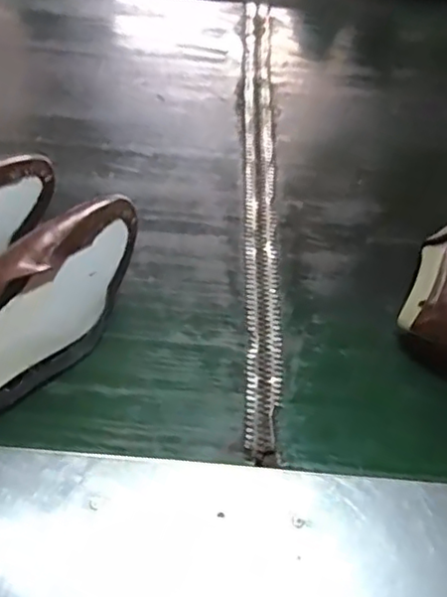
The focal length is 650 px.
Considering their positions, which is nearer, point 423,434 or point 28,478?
point 28,478

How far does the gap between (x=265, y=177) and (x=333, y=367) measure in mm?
259

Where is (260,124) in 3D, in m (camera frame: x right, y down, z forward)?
(0.044, -0.215, 0.828)

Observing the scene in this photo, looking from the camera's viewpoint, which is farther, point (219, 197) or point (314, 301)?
point (219, 197)

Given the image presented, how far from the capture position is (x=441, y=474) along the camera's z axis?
0.566 metres

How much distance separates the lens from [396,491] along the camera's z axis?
20.67 inches

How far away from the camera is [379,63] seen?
0.940m

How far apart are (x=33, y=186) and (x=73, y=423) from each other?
9.54 inches

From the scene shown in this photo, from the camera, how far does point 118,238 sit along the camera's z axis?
61.3 centimetres

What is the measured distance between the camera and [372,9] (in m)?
0.959

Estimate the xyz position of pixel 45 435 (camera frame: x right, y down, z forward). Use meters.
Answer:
(-0.155, 0.119, 0.549)

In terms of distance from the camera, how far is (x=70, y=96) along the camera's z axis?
0.819m

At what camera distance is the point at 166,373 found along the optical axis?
0.596 m

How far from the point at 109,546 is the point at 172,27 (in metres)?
0.738

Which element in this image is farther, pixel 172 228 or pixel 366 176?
pixel 366 176

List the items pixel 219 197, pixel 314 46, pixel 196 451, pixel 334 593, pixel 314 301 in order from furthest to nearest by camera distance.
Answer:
1. pixel 314 46
2. pixel 219 197
3. pixel 314 301
4. pixel 196 451
5. pixel 334 593

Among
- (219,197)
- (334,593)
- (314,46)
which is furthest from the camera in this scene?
(314,46)

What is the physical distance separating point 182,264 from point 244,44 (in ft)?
1.340

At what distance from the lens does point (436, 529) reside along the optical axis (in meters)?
0.507

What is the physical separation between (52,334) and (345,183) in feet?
1.312

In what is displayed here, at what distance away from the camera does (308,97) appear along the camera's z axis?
87.2 cm

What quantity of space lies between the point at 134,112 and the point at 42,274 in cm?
33.9

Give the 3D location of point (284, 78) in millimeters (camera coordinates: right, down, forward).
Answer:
(79, -290, 889)
